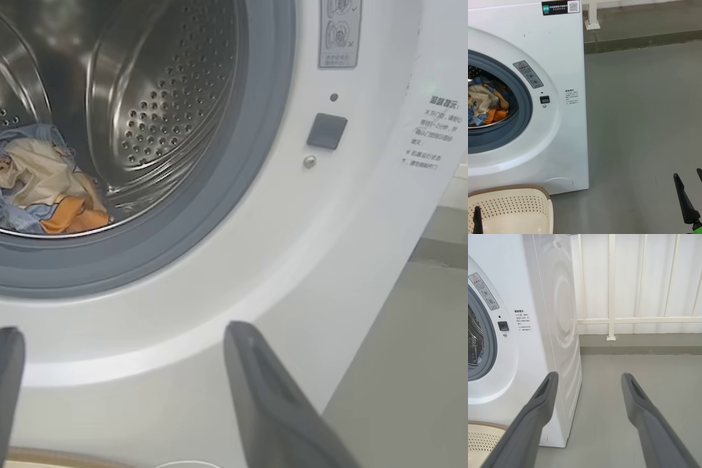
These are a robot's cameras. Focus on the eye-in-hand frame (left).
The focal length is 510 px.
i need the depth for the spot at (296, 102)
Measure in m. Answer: Roughly 0.325 meters.
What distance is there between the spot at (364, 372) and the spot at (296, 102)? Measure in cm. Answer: Approximately 64.7 centimeters.
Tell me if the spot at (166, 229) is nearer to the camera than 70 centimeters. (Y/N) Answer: Y
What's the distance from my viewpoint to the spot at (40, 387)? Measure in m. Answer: Estimated at 0.376 meters.
